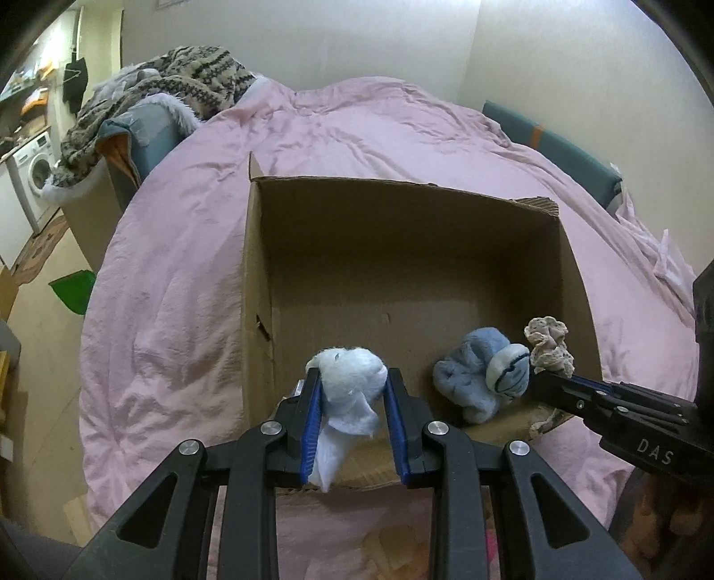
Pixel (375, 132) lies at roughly 82.9cm from the camera.
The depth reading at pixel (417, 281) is 27.4cm.
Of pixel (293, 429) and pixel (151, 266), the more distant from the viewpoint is pixel (151, 266).
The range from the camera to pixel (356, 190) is 17.9cm.
